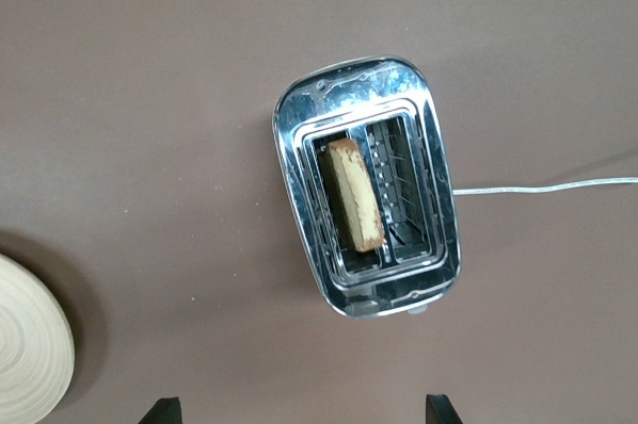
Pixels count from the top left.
What is the depth gap between the gripper fingertips and the bread, along the approach direction only? Something like 210 mm.
In the wrist-mounted camera's frame, is an up or a down shift needed to point at the bread? Move up in the image.
lateral delta fingertips to the bread It comes to 22 mm right.
